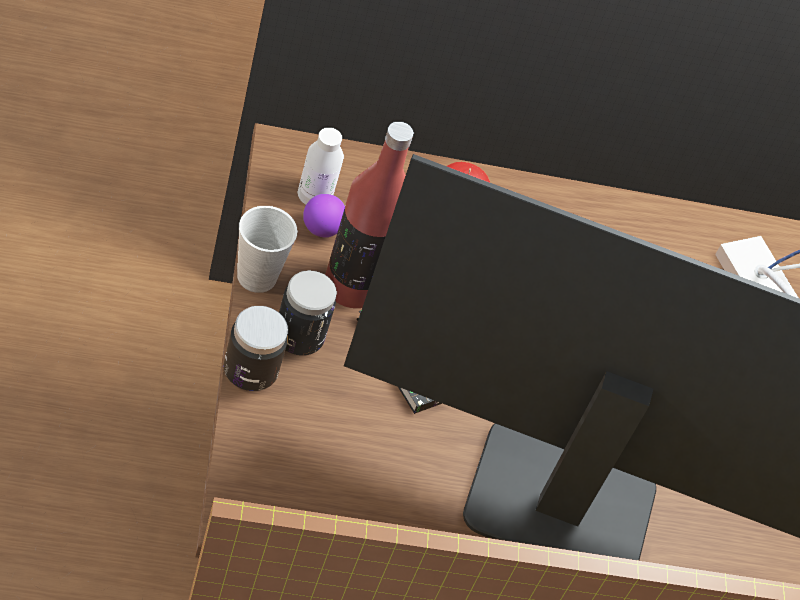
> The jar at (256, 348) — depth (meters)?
Approx. 2.08 m
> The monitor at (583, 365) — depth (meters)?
Approx. 1.94 m
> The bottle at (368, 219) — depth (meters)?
Approx. 2.12 m
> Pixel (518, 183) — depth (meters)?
Approx. 2.45 m
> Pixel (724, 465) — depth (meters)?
Approx. 1.99 m
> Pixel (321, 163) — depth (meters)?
Approx. 2.28 m
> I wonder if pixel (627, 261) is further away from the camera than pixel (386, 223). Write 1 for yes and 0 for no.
0
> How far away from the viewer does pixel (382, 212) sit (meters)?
Approx. 2.11 m
